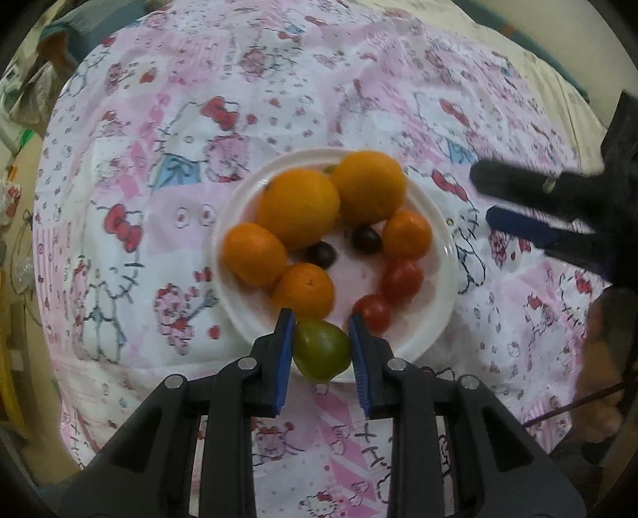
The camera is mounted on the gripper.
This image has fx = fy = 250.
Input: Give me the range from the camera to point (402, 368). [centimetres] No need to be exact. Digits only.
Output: 8
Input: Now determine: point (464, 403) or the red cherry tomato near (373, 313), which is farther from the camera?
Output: red cherry tomato near (373, 313)
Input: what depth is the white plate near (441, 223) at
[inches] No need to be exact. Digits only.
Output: 8
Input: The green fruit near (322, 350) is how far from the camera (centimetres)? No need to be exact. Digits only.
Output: 11
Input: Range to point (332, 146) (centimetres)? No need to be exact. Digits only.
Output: 23
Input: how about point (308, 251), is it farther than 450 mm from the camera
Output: no
